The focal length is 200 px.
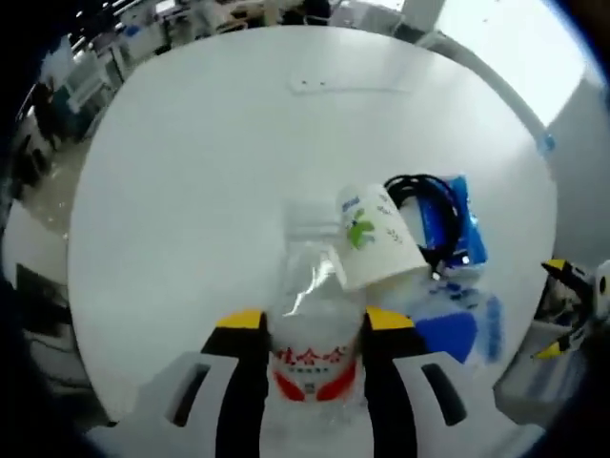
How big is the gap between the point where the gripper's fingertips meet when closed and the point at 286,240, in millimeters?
75

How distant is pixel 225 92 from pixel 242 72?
0.269 ft

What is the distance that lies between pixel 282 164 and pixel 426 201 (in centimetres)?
17.7

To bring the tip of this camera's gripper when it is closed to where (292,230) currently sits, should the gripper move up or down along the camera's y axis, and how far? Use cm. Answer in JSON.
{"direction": "up", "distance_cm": 4.5}

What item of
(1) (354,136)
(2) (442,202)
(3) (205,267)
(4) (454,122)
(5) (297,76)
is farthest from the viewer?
(4) (454,122)

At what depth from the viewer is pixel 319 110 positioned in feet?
0.889

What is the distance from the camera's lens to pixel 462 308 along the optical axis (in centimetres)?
17.2

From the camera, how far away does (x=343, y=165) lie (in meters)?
0.232

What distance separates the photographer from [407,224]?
0.211 metres

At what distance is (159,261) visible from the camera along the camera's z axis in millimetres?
159

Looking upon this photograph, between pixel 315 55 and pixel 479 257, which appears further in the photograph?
pixel 315 55

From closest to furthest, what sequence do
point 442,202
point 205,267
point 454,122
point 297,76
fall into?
point 205,267
point 442,202
point 297,76
point 454,122

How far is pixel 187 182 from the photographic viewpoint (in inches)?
7.74

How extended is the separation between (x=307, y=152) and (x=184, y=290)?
202 mm

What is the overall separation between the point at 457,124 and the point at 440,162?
0.673ft

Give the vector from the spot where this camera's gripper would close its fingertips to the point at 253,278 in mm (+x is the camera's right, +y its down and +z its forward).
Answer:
(-51, -3, 45)

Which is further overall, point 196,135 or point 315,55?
point 315,55

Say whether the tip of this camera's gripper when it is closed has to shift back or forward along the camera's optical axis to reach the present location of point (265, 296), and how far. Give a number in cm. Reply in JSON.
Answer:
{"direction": "forward", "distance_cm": 4.0}

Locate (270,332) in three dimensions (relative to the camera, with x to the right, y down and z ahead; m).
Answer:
(-0.022, 0.055, 0.091)

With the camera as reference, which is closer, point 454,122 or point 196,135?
point 196,135

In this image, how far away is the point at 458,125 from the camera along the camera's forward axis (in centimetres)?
34.5

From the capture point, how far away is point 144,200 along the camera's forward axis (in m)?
0.180

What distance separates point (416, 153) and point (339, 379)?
0.299 m

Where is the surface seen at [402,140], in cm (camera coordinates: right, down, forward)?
(13.7, -12.9, 27.1)

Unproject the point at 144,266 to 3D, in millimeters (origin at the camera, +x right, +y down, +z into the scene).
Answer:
(-176, 44, 153)

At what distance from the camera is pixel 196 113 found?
24.4cm

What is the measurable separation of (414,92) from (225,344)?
54.9 centimetres
